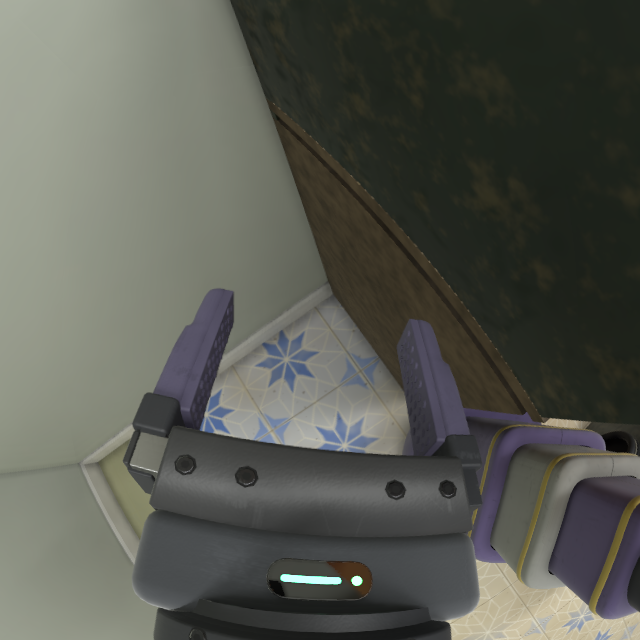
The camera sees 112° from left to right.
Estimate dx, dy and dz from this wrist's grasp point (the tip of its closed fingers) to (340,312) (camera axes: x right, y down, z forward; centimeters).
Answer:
(6.7, -2.4, 93.8)

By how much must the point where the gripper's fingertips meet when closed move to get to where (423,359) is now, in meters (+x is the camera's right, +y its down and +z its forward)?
(0.036, 0.014, -0.020)

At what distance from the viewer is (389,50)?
0.387 ft

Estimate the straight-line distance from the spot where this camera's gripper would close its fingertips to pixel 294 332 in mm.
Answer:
948

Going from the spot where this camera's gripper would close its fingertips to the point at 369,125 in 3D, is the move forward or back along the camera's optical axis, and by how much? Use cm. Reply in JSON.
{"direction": "forward", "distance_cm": 5.8}

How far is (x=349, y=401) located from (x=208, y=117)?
87.3 centimetres

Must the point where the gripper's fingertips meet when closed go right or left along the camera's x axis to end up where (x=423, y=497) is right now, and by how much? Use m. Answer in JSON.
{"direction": "right", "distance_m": 0.022}

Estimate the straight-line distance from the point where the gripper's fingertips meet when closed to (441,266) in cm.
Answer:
14.7

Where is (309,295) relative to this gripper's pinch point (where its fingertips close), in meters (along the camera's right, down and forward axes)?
(-0.032, -0.074, 0.859)

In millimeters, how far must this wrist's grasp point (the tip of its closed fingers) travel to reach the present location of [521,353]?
154

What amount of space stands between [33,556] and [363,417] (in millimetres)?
1166

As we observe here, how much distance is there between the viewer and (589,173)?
76mm

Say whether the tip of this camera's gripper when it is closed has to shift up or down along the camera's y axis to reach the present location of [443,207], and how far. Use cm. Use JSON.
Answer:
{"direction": "up", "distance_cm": 6.8}

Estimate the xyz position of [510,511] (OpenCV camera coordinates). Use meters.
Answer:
(0.295, 0.296, 0.388)

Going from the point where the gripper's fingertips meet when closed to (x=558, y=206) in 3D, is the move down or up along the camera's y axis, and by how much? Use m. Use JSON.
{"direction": "up", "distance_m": 0.044}

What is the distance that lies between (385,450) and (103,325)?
2.769 ft

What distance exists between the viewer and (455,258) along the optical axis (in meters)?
0.208

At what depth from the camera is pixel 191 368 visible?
0.295ft

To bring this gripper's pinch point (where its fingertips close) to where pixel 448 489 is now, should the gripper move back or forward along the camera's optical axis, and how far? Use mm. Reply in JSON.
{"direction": "back", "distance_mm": 67}

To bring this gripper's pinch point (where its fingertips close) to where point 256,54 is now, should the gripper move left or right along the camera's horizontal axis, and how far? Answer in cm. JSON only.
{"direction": "left", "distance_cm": 6.3}
